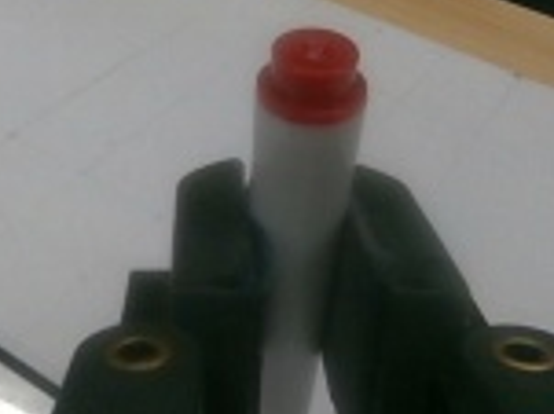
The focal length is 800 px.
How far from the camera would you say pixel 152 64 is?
11.43 inches

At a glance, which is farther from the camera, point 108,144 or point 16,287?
point 108,144

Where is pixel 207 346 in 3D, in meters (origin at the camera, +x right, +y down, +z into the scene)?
(-0.007, 0.013, 0.076)

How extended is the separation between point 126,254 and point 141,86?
3.23 inches

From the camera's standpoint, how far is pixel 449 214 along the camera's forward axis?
0.821ft

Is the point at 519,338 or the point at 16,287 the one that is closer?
the point at 519,338

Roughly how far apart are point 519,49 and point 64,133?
8.45 inches

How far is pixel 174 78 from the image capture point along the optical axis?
28.6 centimetres

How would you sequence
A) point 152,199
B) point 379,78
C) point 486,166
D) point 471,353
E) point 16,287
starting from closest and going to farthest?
point 471,353
point 16,287
point 152,199
point 486,166
point 379,78

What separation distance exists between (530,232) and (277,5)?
0.15 metres

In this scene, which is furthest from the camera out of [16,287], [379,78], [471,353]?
[379,78]

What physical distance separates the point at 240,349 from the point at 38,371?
0.412 feet

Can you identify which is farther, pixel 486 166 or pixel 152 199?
pixel 486 166

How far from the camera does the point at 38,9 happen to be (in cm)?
30.9

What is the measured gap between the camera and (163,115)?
10.59 inches

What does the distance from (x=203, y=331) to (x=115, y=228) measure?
15.6cm

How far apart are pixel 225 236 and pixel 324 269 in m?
0.01

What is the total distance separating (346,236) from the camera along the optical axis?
0.09m

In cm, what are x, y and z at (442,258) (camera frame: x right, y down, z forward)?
(1.6, 0.5, 8.2)

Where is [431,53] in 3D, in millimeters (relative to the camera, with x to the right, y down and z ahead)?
(60, -61, 321)

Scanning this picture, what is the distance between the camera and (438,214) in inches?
9.82

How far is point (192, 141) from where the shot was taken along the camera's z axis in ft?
0.85

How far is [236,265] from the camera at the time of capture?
0.08 metres
